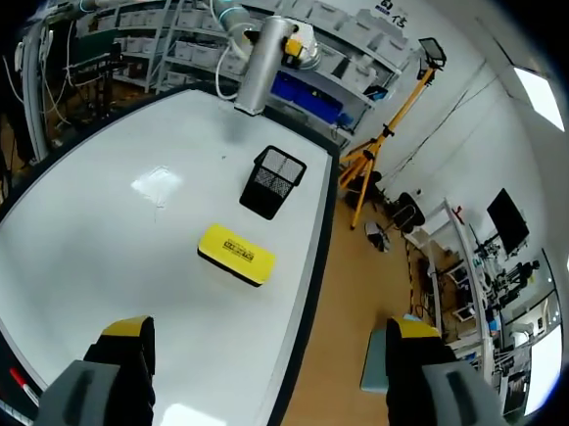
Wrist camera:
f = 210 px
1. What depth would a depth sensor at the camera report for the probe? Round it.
26 cm.
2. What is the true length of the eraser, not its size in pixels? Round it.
11 cm.
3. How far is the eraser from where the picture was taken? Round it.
28 cm.
